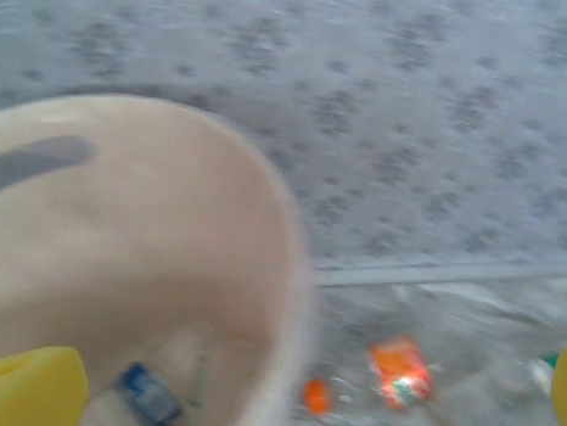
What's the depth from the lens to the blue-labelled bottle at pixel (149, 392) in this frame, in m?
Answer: 0.429 metres from the camera.
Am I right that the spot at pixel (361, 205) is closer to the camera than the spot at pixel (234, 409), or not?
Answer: No
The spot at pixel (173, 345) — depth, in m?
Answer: Roughly 0.464 metres from the viewpoint.
